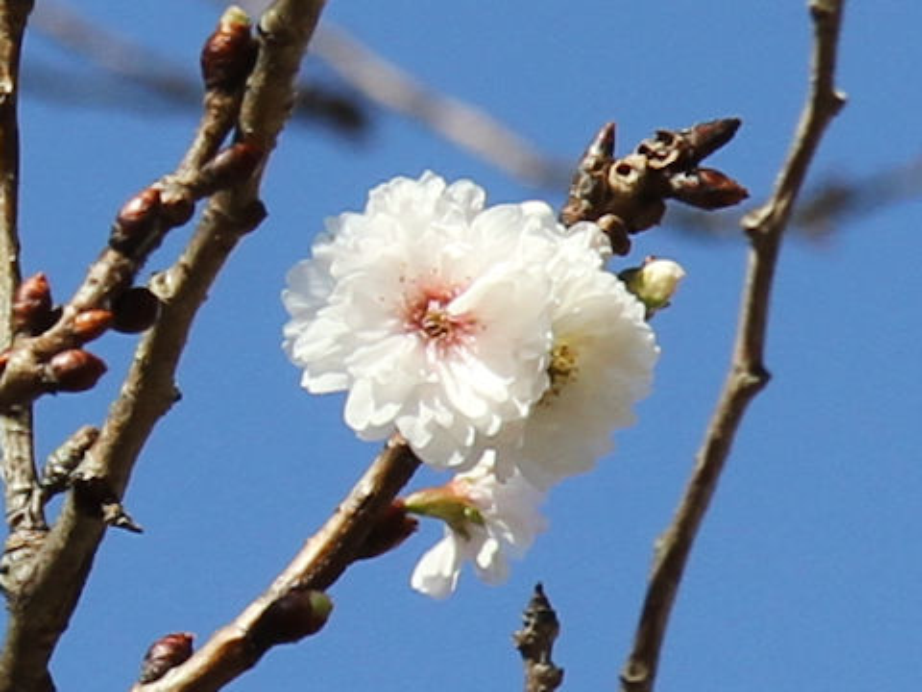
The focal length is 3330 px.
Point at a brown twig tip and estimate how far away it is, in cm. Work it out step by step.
Location: (650, 179)
Endpoints: (563, 208), (738, 127)
Size in pixels = sqrt((738 - 563)**2 + (208 - 127)**2) = 193 px
Real size ~ 2.0 cm
Distance from the camera = focal length * real size / size in pixels = 3330 * 2.0 / 193 = 34.5 cm
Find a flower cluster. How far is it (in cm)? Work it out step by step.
Location: (471, 350)
Endpoints: (367, 204), (563, 477)
Size in pixels = sqrt((563 - 367)**2 + (477 - 204)**2) = 336 px
Real size ~ 3.6 cm
Distance from the camera = focal length * real size / size in pixels = 3330 * 3.6 / 336 = 35.7 cm
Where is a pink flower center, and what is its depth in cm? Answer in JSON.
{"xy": [438, 318], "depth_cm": 36.1}
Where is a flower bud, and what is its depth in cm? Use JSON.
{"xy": [229, 52], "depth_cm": 33.1}
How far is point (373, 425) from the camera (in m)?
0.346
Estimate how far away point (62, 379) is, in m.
0.324
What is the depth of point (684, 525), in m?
0.298
